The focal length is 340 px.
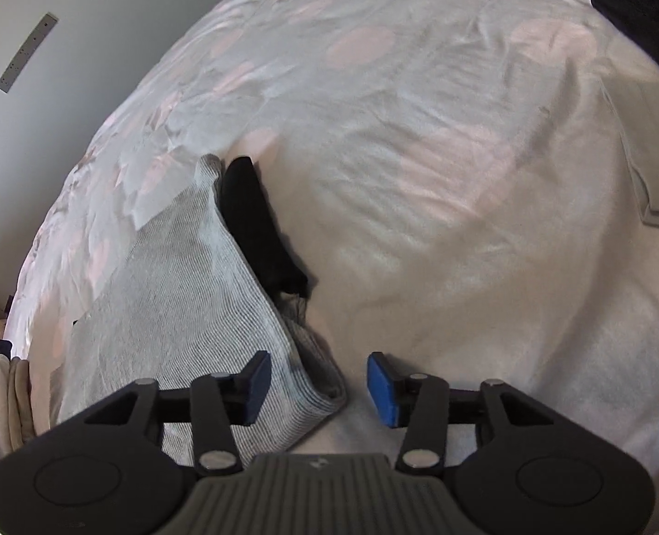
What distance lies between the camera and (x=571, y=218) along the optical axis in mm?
136

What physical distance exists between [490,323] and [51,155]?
195.2cm

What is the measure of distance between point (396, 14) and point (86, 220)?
59.1 centimetres

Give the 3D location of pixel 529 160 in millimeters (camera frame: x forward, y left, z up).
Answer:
(158, -109, 59)

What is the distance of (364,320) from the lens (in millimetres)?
174

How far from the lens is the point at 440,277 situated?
0.163 meters

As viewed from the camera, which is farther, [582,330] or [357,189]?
[357,189]

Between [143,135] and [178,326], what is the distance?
42.5 cm

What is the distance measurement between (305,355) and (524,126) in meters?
0.180

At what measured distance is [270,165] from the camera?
0.265 meters

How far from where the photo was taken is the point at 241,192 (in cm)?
24.4

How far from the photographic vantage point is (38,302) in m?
0.543

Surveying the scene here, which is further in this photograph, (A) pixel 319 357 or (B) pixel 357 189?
(B) pixel 357 189

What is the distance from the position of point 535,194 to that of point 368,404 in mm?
135

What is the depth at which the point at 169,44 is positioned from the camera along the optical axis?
4.261ft

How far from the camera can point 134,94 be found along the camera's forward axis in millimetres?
752

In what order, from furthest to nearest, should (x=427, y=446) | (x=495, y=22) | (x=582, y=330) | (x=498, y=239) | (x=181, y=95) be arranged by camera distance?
1. (x=181, y=95)
2. (x=495, y=22)
3. (x=498, y=239)
4. (x=582, y=330)
5. (x=427, y=446)

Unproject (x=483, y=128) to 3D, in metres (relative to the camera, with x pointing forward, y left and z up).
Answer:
(0.180, -0.093, 0.084)

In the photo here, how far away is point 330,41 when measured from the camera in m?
0.304

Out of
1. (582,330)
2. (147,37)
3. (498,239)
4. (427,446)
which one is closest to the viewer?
(427,446)

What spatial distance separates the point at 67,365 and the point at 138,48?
159.5 centimetres

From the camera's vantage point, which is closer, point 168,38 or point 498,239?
point 498,239

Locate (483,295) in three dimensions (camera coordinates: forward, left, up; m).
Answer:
(0.148, -0.071, -0.012)
